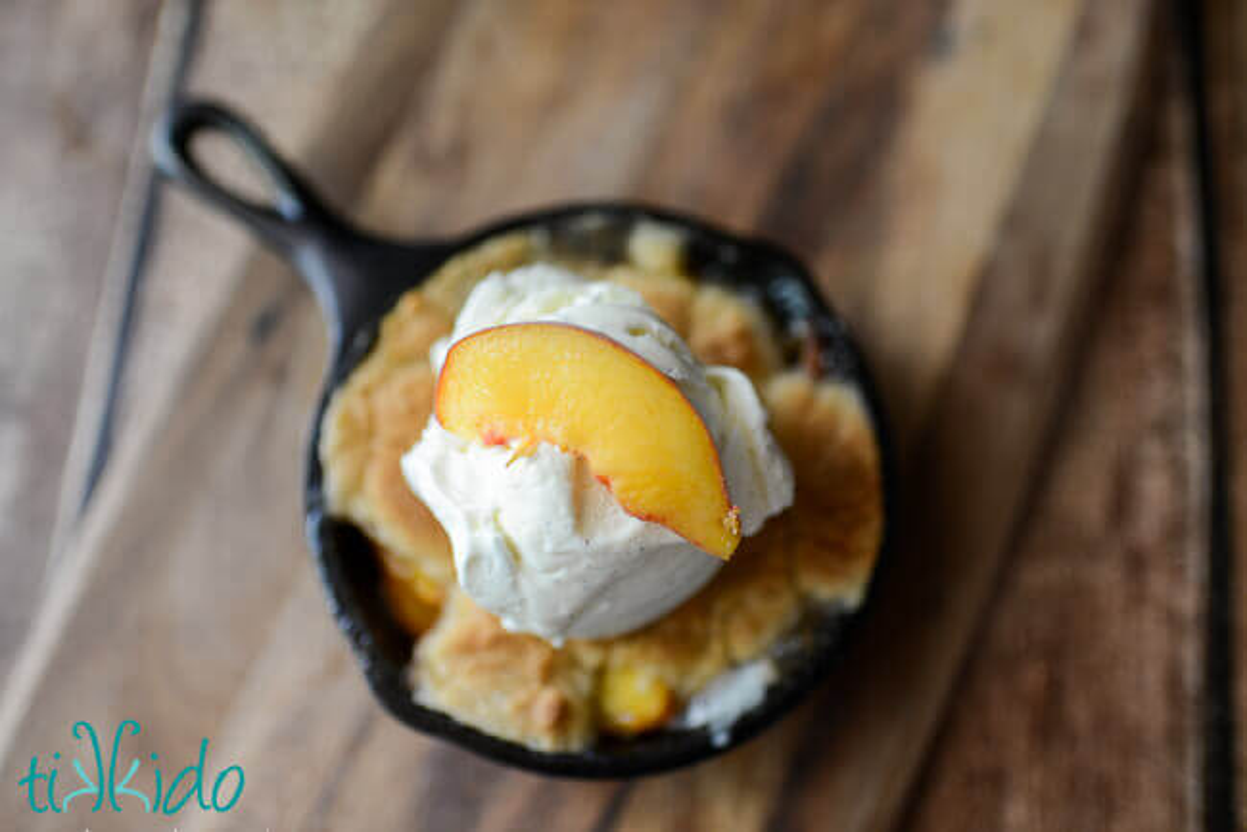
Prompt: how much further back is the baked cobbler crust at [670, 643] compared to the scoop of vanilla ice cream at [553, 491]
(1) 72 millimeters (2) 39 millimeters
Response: (2)

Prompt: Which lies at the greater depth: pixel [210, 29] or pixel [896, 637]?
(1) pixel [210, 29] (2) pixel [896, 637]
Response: (1)

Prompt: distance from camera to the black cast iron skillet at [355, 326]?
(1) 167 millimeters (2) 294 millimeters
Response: (2)

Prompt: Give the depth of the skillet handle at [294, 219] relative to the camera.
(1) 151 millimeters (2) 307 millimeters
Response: (2)

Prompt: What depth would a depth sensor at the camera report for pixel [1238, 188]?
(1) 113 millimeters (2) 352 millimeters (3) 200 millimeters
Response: (2)

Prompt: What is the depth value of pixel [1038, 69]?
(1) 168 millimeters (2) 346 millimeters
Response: (2)

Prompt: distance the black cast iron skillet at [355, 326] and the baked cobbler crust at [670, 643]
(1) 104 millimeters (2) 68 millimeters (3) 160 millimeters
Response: (1)

